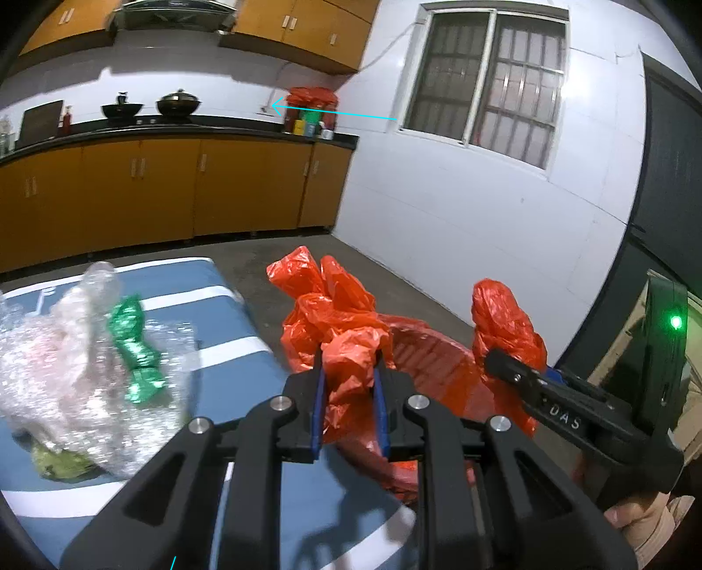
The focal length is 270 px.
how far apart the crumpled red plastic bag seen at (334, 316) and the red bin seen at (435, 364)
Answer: Roughly 13.7 inches in a straight line.
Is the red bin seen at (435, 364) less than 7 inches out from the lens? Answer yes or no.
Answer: no
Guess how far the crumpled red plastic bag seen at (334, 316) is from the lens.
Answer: Close to 4.8 inches.
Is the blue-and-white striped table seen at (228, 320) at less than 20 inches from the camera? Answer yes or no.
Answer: yes
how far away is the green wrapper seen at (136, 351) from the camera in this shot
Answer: I'd say 7.0 inches.
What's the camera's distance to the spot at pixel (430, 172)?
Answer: Around 58.7 inches.
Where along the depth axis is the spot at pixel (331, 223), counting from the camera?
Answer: About 84.5 inches from the camera.
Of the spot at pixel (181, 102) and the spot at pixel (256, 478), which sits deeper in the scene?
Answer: The spot at pixel (181, 102), it's more distant.
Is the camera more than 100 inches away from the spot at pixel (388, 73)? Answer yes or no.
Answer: no
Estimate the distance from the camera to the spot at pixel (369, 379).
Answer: 3.9 inches.
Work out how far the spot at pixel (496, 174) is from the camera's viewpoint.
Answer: About 47.0 inches from the camera.
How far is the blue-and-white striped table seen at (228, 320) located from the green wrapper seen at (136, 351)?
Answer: It comes to 6.0 inches.
